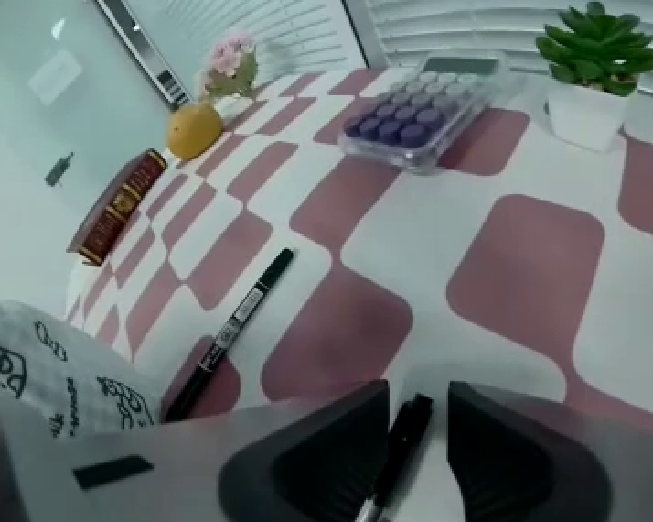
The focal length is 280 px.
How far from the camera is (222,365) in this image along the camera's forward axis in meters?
0.179

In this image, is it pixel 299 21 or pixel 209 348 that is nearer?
pixel 209 348

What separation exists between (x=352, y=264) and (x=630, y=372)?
150mm

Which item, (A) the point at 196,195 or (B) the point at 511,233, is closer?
(B) the point at 511,233

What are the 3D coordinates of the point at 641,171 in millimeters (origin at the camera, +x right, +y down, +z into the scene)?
(179, -54, 88)

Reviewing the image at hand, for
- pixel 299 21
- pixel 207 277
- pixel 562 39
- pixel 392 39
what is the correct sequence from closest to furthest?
pixel 562 39, pixel 207 277, pixel 392 39, pixel 299 21

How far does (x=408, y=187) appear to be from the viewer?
0.568 ft

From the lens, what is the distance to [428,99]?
0.559ft

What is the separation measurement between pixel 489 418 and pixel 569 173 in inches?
5.77

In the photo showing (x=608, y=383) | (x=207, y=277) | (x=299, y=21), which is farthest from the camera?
(x=299, y=21)

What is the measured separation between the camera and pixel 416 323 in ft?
0.410

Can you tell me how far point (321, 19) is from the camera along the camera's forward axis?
357mm

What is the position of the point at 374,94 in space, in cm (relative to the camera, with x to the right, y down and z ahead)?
(4.3, -18.3, 27.4)

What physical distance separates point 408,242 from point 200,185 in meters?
0.310

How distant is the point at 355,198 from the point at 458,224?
79 millimetres

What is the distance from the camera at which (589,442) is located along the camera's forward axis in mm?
41

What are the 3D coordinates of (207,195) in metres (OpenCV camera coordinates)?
(-0.142, -0.075, 0.329)

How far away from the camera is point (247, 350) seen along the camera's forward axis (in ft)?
0.568

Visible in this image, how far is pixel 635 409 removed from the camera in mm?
54

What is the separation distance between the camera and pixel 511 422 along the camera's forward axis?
0.059 meters

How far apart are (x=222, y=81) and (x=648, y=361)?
2.096 ft

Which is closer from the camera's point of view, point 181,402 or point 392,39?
point 181,402

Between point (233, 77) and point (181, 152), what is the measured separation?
16.9 cm
